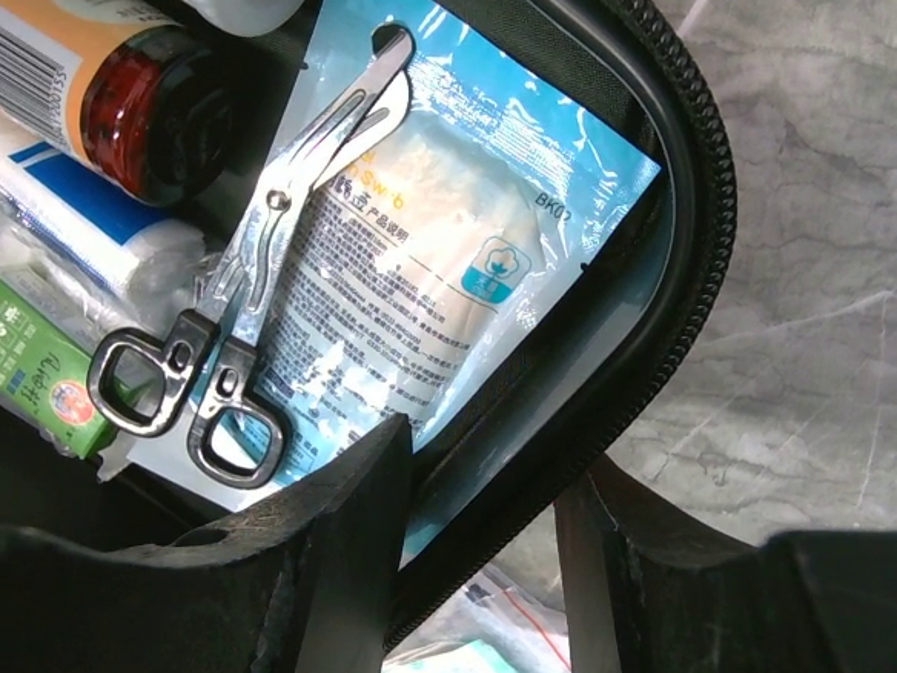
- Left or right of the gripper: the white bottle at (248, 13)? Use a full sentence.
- With the gripper as reference, the white bottle at (248, 13) sits to the left.
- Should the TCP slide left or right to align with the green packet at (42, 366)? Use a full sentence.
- With respect to the fingers, the green packet at (42, 366) is located on the left.
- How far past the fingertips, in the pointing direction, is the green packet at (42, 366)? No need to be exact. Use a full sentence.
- The axial distance from the jaws to the green packet at (42, 366) is 4 centimeters.
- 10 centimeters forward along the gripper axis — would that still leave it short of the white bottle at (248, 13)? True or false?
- false
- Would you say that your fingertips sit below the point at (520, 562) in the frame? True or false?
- False.
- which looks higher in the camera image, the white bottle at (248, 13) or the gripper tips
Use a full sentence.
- In the camera image, the white bottle at (248, 13) appears higher than the gripper tips.
